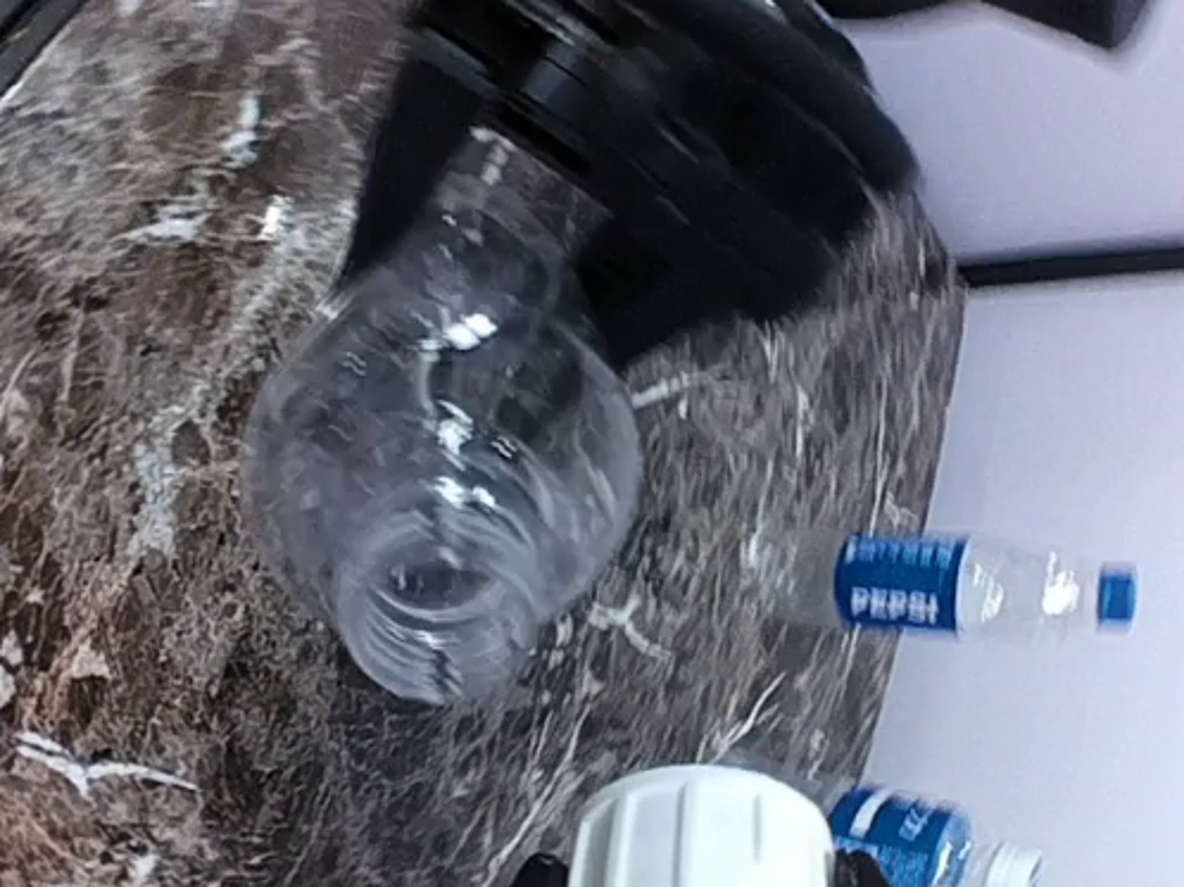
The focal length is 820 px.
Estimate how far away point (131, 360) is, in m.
0.232
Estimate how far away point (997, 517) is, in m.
0.724
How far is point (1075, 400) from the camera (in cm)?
72.8
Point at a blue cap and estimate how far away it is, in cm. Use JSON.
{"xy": [1116, 581], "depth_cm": 37.3}
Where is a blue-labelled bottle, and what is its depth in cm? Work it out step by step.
Location: (952, 583)
Opposite edges: (937, 631), (943, 536)
Size in the image = √((943 - 937)² + (631 - 536)²) = 95 px
True size ≈ 5.2 cm
Depth = focal length × true size / size in the image = 820 × 5.2 / 95 = 44.9 cm
